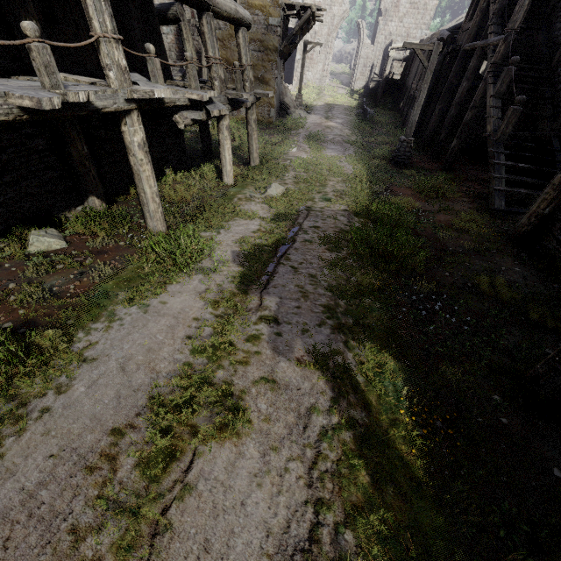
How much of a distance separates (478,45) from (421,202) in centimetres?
934

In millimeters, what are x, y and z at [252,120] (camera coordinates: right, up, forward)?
(-1094, 6336, 11109)

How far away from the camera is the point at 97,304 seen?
4680 millimetres

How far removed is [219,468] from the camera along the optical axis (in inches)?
105

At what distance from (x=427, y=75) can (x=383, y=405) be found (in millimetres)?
14552

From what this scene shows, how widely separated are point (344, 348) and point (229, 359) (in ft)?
5.40

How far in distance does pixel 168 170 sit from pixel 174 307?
7.26 meters

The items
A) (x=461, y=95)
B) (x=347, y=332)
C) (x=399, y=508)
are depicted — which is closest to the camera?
(x=399, y=508)

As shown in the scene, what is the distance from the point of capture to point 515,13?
10.5m

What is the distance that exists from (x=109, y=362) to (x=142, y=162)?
434 centimetres

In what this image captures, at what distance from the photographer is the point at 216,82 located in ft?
27.8

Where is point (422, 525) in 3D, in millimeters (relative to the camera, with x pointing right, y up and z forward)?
(1299, -2235, 2559)

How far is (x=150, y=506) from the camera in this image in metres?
2.41

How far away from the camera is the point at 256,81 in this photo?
18.3 metres

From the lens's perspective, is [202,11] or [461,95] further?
[461,95]

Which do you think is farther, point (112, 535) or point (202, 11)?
point (202, 11)

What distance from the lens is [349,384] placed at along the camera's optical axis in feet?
11.4

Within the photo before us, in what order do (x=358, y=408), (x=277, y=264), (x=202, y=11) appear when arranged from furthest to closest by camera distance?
(x=202, y=11) > (x=277, y=264) > (x=358, y=408)

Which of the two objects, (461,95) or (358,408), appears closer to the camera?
(358,408)

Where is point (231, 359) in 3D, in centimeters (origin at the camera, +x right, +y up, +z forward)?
(-64, -104, 368)

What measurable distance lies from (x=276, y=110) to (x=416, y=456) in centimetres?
2313

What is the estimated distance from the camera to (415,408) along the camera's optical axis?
11.3ft

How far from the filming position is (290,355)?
12.7 ft
